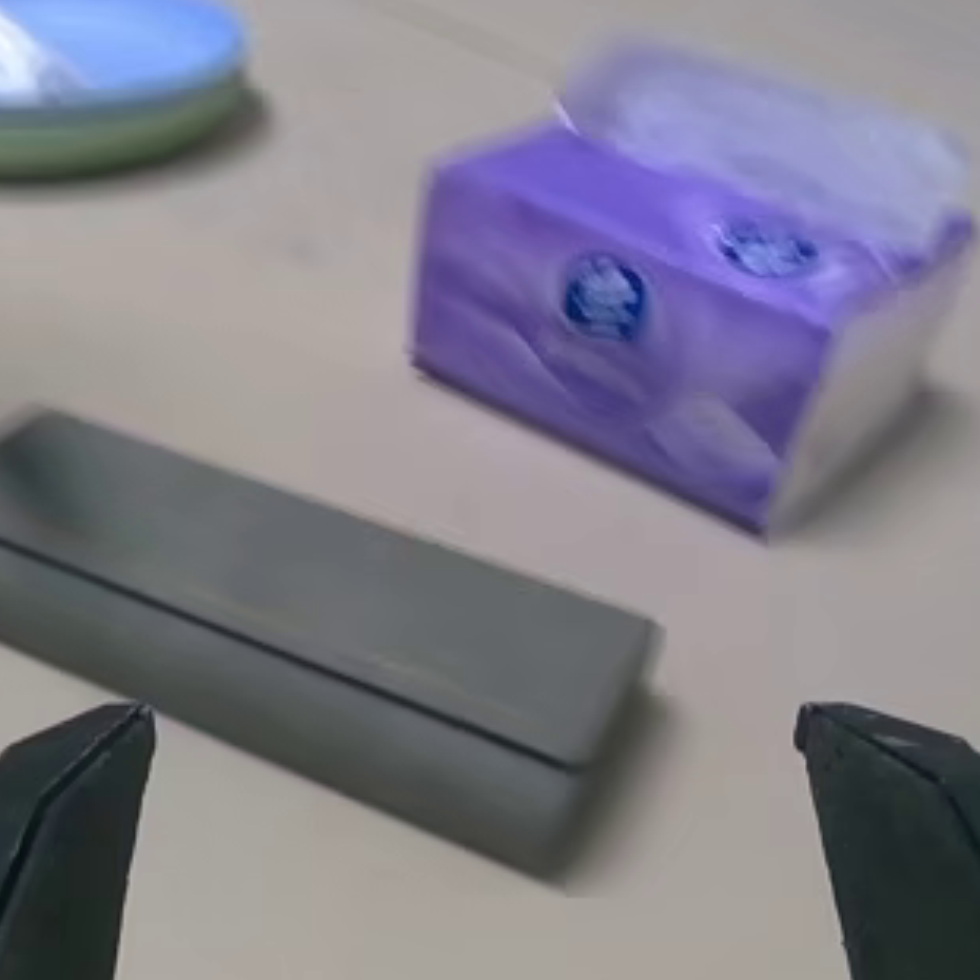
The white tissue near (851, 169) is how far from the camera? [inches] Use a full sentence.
From the lens, the white tissue near (851, 169) is about 12.4 inches away.
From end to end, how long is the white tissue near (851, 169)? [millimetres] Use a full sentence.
Measured along its longest side, the white tissue near (851, 169) is about 110 millimetres.
